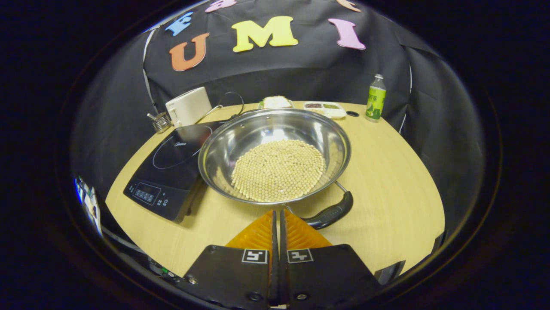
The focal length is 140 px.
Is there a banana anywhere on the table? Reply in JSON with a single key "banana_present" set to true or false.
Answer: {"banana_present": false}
What is the Euclidean distance between the surface at (349, 214) and the surface at (333, 198)? Measure in cm. Tell me briefly.
Answer: approx 4.6 cm
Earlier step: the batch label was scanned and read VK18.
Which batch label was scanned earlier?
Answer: VK18
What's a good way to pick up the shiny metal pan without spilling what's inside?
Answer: Grip the handle and keep it level
If you stretched a string from the black induction cooktop at (167, 168) straight to the wooden table at (386, 181), how long would it be? Measure in cm. Tell me briefly.
Answer: approx 48.6 cm
Estimate how far from the lens the surface at (387, 162) is. Measure in cm. Tell me briefly.
Answer: 25.9 cm, roughly.
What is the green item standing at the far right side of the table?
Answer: A green bottle
